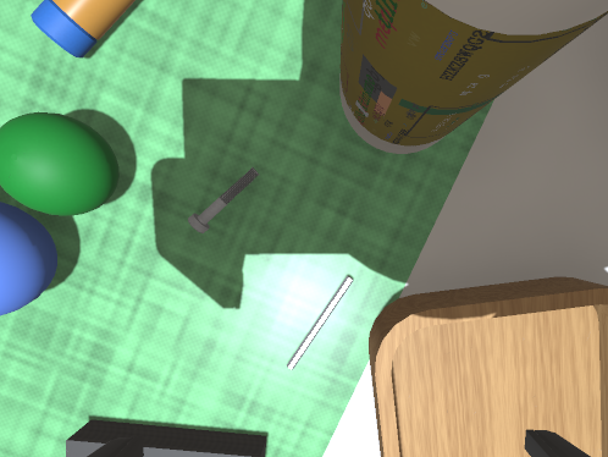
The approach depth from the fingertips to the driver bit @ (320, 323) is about 64 millimeters.
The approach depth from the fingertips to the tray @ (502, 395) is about 63 millimeters.
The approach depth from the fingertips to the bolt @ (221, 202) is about 61 millimeters.
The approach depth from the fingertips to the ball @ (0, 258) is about 36 millimeters.
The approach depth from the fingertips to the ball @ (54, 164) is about 37 millimeters.
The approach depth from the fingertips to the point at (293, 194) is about 67 millimeters.
